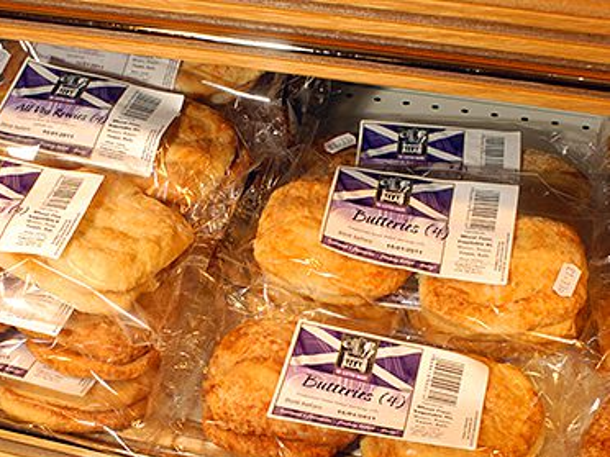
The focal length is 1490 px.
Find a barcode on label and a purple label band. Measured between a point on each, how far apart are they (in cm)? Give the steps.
Barcode on label: pixel (445, 382), depth ≈ 84.2 cm
Purple label band: pixel (335, 421), depth ≈ 83.7 cm
Gap across the image ≈ 6.6 cm
Depth gap = 84.2 - 83.7 = 0.5 cm
Distance = √(gap across the image² + depth gap²) = √(6.6² + 0.5²) = 6.6 cm
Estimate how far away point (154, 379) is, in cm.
92.2
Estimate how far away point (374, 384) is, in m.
0.84
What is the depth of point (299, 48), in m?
0.74
